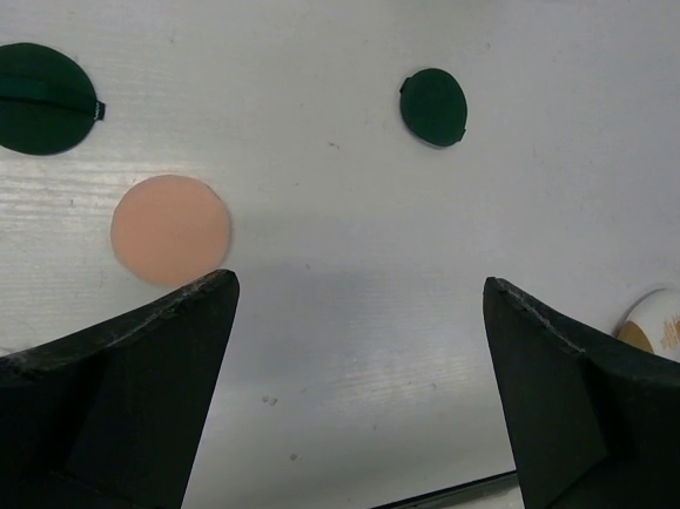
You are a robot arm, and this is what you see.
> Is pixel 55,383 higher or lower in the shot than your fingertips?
lower
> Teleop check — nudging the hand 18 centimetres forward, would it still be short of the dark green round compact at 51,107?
no
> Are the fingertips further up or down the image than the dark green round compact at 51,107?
down
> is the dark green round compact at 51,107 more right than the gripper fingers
no
